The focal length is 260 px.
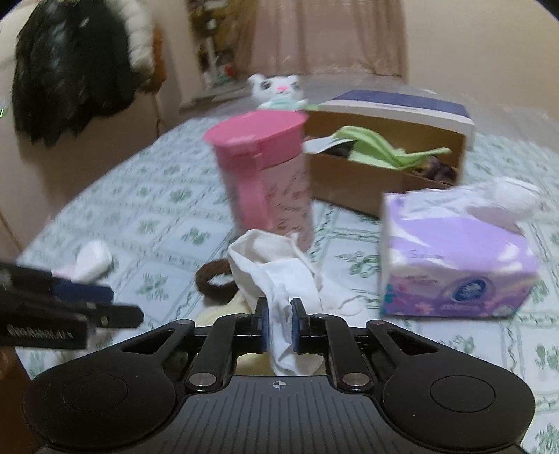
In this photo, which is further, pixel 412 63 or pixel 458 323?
pixel 412 63

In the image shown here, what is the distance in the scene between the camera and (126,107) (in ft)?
3.152

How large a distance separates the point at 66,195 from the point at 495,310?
1621 mm

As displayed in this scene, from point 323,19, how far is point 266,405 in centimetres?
227.9

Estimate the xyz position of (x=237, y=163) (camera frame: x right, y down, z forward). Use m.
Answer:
(-0.032, -0.060, 0.194)

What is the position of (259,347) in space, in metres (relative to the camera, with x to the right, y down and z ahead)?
(-0.007, 0.038, 0.088)

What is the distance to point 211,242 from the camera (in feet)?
1.002

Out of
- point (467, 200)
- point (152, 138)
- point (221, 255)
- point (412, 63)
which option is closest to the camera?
point (467, 200)

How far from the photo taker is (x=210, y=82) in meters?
1.681

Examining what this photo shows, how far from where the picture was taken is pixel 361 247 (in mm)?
265

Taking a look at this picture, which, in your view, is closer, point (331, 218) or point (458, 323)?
point (458, 323)

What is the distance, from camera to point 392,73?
1.517 m

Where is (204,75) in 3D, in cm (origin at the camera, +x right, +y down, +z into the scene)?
(-57.8, -129.4, 168.0)

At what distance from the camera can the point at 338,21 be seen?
143.4 centimetres

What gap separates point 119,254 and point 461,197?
15.68 inches

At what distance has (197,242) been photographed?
31.0 cm

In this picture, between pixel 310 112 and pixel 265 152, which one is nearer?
pixel 265 152

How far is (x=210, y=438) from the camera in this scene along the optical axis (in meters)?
0.038

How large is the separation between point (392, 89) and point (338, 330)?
49.33 inches

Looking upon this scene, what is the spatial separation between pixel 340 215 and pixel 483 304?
19.7cm

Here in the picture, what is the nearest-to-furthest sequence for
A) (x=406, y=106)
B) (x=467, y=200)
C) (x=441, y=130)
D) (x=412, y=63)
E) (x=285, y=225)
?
(x=467, y=200) < (x=285, y=225) < (x=441, y=130) < (x=406, y=106) < (x=412, y=63)

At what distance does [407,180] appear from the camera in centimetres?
23.6

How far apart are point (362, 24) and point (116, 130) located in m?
1.862
